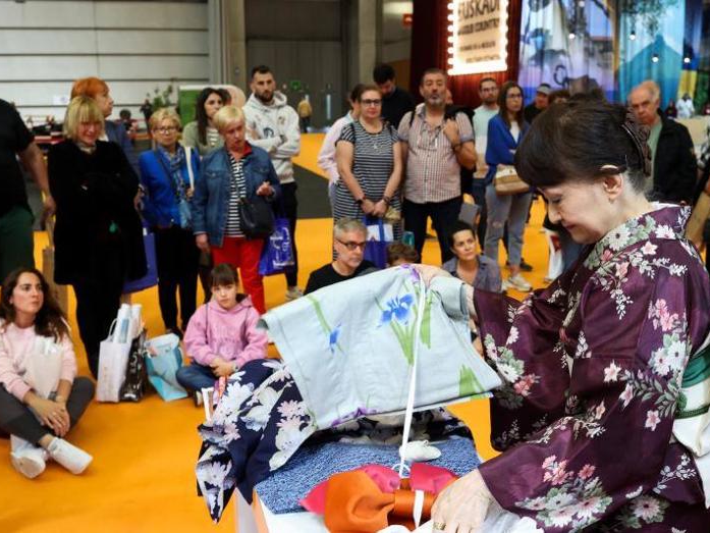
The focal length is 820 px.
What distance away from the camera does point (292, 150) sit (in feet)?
17.8

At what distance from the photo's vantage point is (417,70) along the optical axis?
14.7 metres

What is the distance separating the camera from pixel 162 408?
12.6ft

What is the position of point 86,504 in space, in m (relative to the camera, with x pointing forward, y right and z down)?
(2.93, -0.96, 0.85)

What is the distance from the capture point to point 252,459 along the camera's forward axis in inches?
64.9

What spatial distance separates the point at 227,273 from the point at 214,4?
1478 cm

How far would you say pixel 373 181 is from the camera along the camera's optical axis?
4730 millimetres

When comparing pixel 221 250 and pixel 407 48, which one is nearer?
pixel 221 250

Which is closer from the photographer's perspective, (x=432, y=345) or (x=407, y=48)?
(x=432, y=345)

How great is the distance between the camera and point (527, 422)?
5.05ft

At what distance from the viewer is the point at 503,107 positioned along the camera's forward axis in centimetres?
555

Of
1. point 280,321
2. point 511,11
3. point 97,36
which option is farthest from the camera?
point 97,36

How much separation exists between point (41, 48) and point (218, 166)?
48.5 feet

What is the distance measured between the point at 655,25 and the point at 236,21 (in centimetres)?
1001

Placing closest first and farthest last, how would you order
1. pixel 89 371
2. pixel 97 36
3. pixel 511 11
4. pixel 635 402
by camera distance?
pixel 635 402 → pixel 89 371 → pixel 511 11 → pixel 97 36

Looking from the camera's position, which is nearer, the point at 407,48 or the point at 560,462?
the point at 560,462

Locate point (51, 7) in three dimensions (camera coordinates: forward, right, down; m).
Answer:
(17.22, -6.35, -5.41)

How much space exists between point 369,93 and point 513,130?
4.48ft

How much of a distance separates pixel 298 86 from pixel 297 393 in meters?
20.9

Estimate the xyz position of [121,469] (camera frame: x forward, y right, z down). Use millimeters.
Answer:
(3227, -914, 794)

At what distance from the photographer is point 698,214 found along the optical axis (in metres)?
3.86

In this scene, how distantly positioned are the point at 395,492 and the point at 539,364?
350 mm

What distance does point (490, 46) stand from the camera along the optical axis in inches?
476
